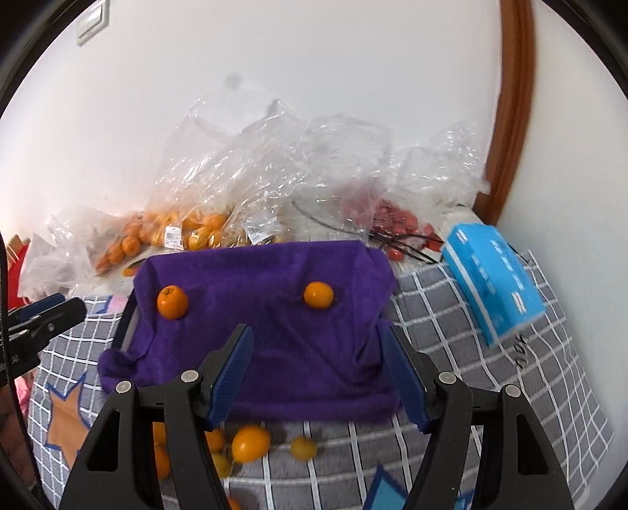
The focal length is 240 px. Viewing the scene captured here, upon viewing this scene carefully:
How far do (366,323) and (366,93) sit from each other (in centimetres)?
35.4

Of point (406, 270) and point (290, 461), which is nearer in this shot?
point (290, 461)

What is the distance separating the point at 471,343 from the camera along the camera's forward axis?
226mm

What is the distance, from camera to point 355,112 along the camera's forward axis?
0.342 m

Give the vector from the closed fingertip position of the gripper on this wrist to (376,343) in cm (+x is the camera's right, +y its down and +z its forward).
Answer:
(5.5, 3.7, 9.1)

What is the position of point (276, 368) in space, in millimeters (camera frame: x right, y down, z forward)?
(-43, 104, 231)

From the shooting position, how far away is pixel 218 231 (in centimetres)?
36.2

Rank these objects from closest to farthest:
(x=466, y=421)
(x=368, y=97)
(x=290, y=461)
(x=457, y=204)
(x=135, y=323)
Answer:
1. (x=466, y=421)
2. (x=290, y=461)
3. (x=135, y=323)
4. (x=368, y=97)
5. (x=457, y=204)

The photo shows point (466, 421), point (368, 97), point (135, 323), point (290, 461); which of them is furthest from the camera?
point (368, 97)

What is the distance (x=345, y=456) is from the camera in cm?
16.8

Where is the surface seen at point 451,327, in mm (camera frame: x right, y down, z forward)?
(155, 70, 246)

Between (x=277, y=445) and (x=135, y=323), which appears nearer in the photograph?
(x=277, y=445)

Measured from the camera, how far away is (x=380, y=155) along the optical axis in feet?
0.760

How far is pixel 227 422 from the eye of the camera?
191 mm

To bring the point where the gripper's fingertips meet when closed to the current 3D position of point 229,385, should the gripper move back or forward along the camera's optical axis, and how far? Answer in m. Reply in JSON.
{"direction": "back", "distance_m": 0.052}

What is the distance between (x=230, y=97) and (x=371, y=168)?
264 mm

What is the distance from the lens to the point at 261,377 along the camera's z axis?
0.738 feet

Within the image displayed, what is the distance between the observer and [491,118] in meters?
0.335

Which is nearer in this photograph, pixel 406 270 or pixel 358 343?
pixel 358 343

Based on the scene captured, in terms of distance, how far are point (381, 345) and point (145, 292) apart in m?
0.314

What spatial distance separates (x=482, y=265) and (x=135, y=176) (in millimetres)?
599

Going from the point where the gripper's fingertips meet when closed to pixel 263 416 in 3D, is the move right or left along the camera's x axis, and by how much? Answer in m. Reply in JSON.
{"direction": "left", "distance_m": 0.050}

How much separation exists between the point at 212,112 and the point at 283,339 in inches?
14.41

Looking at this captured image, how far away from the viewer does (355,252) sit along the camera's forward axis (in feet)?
1.006

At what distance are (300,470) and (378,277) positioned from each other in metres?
0.223

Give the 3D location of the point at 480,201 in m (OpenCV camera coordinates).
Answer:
(0.382, -0.156, 0.465)

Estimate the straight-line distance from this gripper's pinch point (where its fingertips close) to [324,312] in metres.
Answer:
0.147
